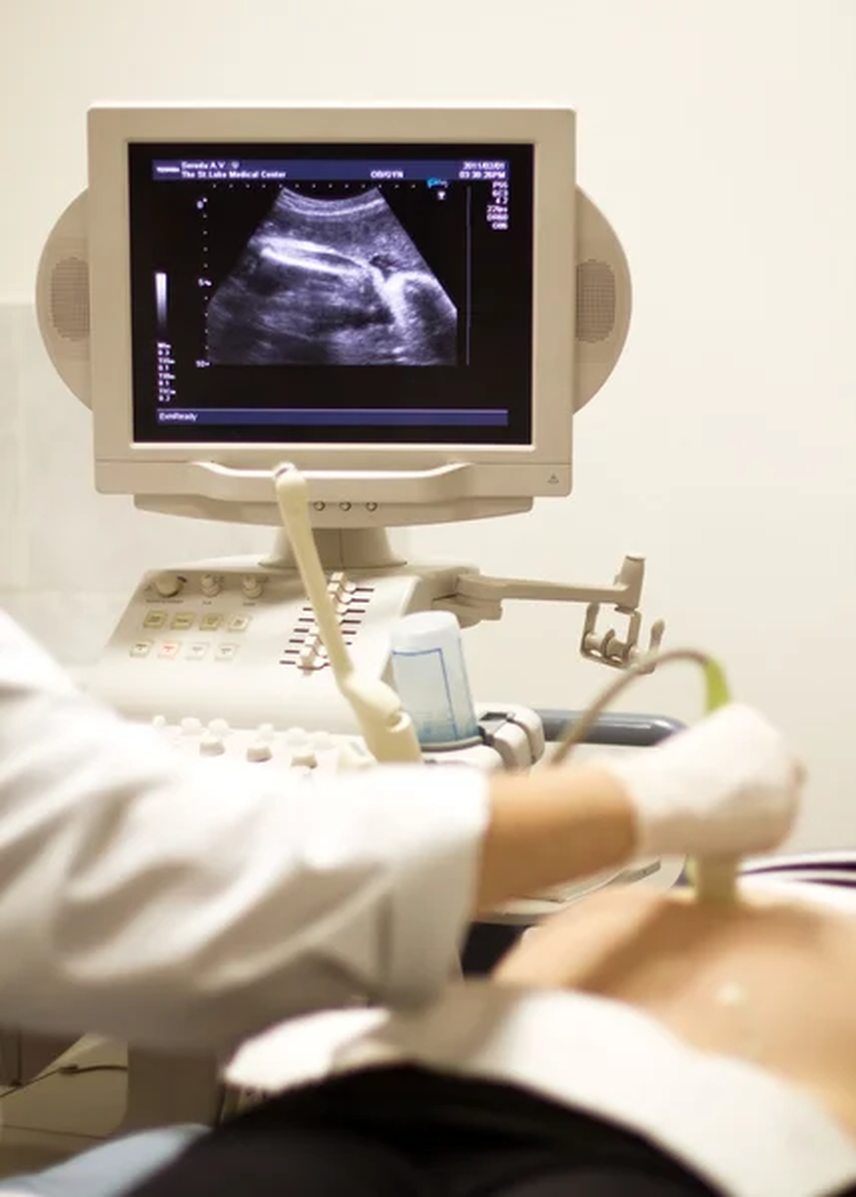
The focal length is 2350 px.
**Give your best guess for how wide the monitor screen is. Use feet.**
around 1.1 feet

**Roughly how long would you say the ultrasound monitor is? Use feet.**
around 1.6 feet

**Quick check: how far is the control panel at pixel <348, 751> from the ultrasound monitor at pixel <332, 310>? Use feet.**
around 1.5 feet

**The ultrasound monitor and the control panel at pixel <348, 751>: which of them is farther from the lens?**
the ultrasound monitor

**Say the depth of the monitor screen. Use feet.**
around 6.5 feet

